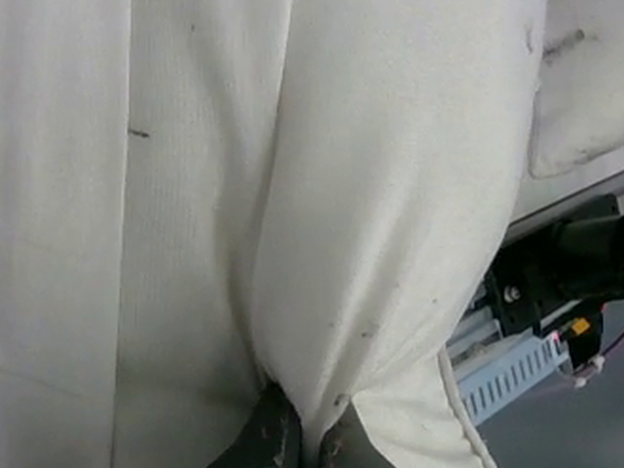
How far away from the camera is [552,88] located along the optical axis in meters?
0.498

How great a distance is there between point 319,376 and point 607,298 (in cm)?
53.0

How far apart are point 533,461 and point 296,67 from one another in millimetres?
538

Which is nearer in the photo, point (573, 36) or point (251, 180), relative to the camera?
point (251, 180)

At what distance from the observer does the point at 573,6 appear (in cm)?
48.8

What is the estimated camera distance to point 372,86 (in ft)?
0.428

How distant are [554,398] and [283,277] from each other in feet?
1.791

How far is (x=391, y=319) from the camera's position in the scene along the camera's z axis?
0.129 m

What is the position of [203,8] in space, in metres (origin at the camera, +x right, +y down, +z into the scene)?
(-0.019, -0.040, 0.135)

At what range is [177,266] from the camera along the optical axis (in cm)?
13.7

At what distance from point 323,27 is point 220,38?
1.8 cm

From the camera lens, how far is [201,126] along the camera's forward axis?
136 mm

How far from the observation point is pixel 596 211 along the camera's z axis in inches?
26.56

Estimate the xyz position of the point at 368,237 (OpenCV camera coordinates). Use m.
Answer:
(0.010, 0.001, 0.126)

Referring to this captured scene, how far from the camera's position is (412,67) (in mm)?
132

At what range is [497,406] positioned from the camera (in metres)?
0.569

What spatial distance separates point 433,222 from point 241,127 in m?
0.038

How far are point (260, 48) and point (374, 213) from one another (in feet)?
0.116

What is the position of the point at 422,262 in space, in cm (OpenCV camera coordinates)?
(1.9, 0.5, 13.2)

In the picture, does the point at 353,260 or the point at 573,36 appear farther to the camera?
the point at 573,36
